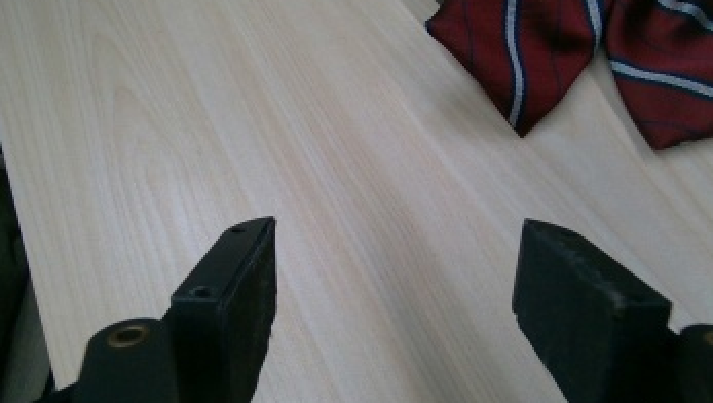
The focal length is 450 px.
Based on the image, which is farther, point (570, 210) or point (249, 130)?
point (249, 130)

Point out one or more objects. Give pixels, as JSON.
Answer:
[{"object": "striped red bow tie", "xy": [627, 40]}]

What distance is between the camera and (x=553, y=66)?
18.1 centimetres

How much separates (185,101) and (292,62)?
0.186 feet

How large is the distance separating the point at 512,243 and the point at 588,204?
0.033 meters

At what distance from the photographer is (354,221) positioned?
186 millimetres

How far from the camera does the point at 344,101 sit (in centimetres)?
20.7

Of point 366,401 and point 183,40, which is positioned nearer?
point 366,401

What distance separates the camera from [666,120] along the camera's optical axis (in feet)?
0.564

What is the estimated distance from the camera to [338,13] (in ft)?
0.740

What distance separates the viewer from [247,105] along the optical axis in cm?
21.5

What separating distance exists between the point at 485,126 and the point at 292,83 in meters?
0.092

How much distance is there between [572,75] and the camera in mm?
184

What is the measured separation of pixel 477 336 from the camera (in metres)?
0.162

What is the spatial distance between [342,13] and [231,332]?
0.633ft

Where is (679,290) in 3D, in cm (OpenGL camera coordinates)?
(11.4, -3.2, -15.7)

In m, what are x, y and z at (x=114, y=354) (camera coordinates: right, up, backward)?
(-0.034, -0.022, -0.062)

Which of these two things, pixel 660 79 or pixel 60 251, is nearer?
pixel 660 79
